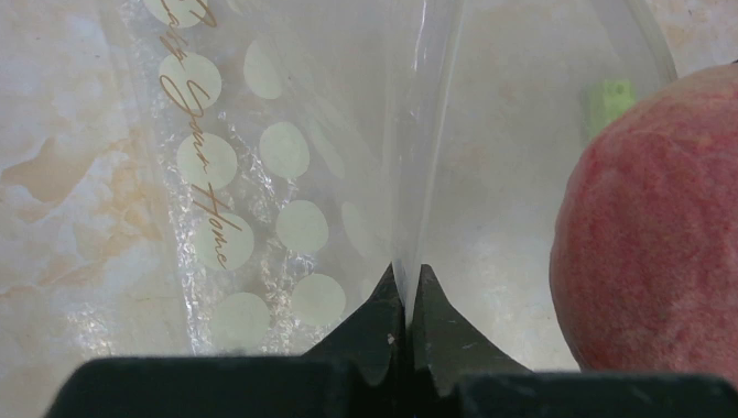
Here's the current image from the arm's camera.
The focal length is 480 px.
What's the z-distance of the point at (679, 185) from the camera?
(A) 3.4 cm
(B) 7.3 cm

(B)

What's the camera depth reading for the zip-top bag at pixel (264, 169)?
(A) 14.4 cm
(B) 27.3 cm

(B)

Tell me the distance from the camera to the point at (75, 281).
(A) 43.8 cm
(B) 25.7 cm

(B)

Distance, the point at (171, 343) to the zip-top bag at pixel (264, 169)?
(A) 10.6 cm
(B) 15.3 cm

(A)

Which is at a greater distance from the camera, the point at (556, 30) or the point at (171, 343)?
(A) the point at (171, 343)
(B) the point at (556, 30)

(B)

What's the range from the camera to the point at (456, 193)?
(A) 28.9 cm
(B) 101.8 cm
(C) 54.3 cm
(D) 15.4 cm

(A)

